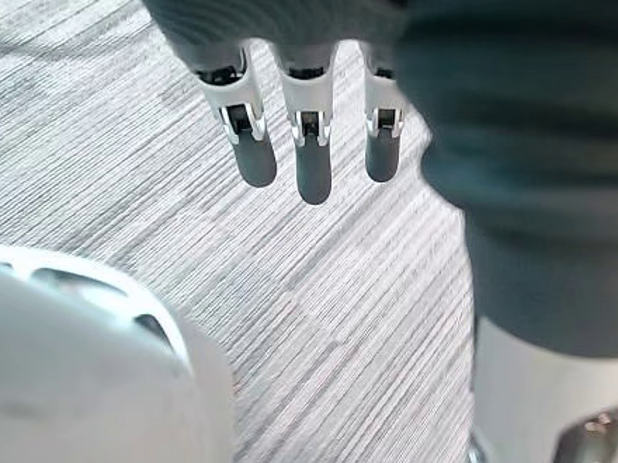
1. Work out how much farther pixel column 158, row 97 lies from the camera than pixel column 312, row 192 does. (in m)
My estimate is 0.380 meters.
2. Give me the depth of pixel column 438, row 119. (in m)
It's roughly 0.060 meters from the lens.
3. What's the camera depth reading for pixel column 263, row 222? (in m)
Roughly 0.568 meters from the viewpoint.
